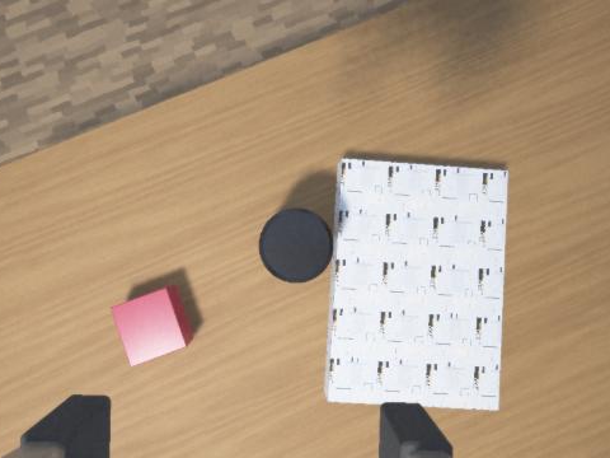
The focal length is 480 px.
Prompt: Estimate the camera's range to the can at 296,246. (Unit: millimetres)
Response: 412 mm

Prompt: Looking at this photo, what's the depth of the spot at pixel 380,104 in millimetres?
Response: 551 mm

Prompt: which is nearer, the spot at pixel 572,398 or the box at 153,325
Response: The box at 153,325

